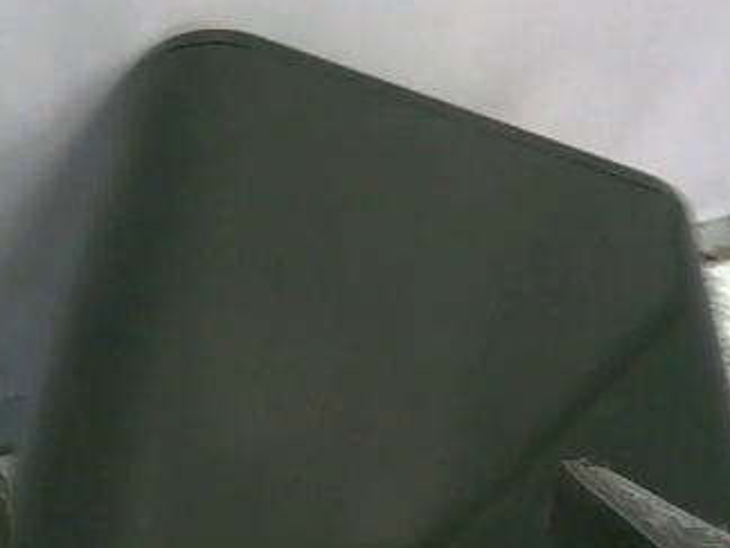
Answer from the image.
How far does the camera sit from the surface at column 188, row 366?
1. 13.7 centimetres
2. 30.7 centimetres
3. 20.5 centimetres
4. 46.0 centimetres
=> 3
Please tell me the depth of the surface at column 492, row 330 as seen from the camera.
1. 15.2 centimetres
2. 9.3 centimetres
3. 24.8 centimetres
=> 3
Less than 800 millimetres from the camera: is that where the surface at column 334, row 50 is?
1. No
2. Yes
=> 2
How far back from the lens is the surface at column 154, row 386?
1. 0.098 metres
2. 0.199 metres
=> 2
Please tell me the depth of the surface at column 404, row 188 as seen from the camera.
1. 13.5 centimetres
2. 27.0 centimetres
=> 2
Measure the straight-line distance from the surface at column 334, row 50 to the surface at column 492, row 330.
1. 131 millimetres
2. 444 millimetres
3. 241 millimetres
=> 1
